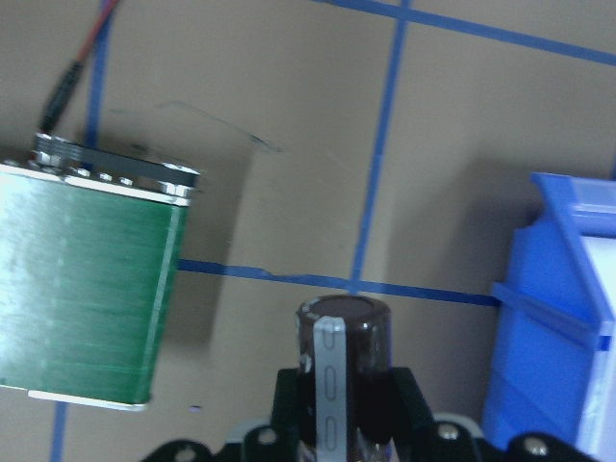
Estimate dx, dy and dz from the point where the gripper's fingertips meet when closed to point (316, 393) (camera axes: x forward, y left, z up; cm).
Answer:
(-2.7, 1.0, 1.1)

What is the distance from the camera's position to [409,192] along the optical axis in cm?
39.2

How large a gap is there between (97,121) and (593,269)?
38.8 cm

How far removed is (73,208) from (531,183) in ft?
1.234

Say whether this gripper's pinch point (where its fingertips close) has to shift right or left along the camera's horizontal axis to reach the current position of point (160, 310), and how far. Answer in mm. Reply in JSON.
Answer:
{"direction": "left", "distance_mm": 119}

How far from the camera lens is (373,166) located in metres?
0.385

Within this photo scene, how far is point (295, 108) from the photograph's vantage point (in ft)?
1.213

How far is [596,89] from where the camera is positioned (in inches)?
15.68

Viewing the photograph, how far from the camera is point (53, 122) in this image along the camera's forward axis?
34.7cm

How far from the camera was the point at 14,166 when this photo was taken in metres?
0.292

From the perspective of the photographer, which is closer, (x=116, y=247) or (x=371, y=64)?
(x=116, y=247)

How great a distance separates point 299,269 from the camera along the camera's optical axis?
0.390 m

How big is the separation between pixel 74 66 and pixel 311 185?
0.680 feet

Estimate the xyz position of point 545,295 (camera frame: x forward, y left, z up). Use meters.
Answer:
(0.362, -0.189, -0.055)

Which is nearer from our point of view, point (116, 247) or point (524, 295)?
point (116, 247)

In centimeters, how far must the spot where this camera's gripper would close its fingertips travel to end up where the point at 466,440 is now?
6.0

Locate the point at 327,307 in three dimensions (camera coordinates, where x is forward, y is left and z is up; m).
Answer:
(0.141, -0.004, -0.025)

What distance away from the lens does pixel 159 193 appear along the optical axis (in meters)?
0.303

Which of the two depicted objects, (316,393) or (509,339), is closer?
(316,393)

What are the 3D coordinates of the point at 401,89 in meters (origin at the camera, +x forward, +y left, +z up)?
(0.378, -0.075, 0.118)

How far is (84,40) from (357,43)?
21.6cm

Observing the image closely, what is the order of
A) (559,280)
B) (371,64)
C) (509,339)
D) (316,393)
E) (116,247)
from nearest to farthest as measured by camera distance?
(316,393)
(116,247)
(559,280)
(371,64)
(509,339)

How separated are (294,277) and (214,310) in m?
0.075

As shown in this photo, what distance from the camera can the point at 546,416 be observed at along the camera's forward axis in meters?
0.346

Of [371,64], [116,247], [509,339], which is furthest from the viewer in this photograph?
[509,339]

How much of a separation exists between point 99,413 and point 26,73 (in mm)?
287

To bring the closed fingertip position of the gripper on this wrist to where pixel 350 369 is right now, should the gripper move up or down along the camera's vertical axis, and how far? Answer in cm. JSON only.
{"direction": "up", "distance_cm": 1.9}
